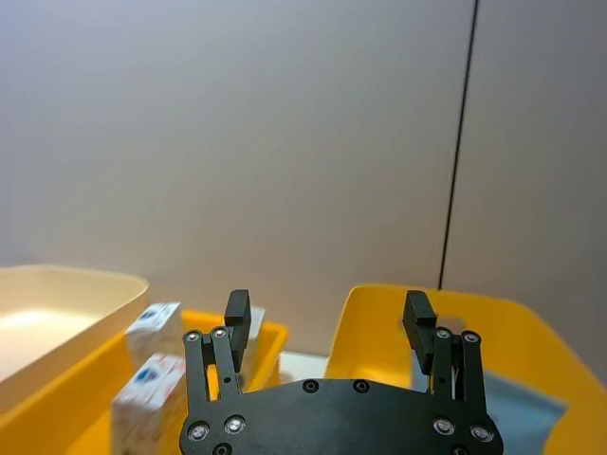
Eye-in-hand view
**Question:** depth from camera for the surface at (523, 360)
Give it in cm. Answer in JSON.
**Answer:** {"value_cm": 40.2}

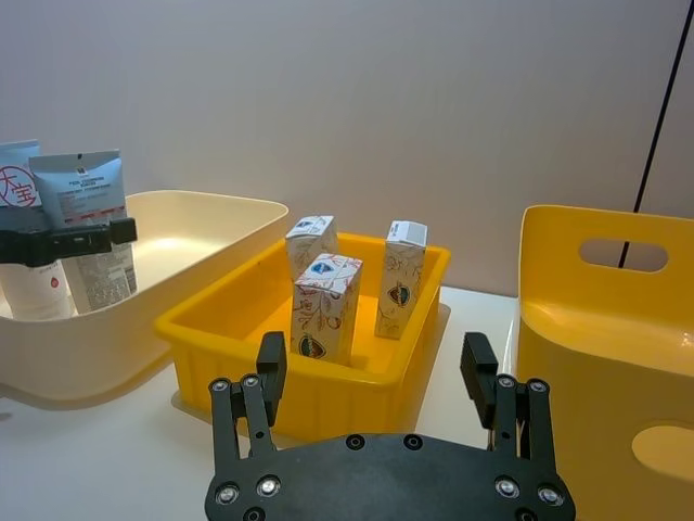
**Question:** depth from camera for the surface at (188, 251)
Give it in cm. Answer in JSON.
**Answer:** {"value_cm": 61.6}

